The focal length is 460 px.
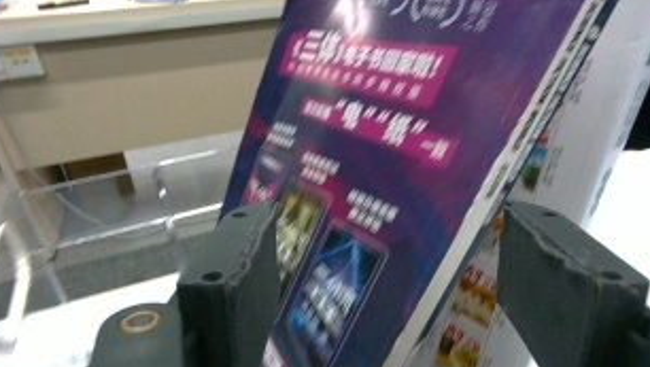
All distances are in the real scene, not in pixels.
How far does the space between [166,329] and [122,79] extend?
57.60 inches

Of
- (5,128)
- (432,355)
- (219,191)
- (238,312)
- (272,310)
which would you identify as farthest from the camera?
(5,128)

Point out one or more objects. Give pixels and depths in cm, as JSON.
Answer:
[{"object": "tilted purple book", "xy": [402, 149], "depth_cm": 17.6}]

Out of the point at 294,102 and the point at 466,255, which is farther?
the point at 294,102

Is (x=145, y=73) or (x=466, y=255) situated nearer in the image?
(x=466, y=255)

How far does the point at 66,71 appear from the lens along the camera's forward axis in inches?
51.85

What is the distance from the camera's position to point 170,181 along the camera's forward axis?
0.30 m

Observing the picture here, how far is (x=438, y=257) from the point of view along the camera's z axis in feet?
0.49

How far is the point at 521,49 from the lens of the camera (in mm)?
141

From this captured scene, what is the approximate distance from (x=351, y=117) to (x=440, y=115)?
0.172 feet

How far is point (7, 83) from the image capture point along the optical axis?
1.28 m

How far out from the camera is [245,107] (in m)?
1.55

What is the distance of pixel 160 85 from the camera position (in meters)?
1.42

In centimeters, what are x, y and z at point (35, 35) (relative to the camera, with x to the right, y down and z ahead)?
(-75.1, -38.5, 124.4)

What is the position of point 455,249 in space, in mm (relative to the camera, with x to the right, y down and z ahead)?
(43, 22, 147)

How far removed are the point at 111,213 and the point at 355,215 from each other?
17.8 centimetres

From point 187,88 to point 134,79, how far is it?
0.15 m

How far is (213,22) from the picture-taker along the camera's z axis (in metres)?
1.37
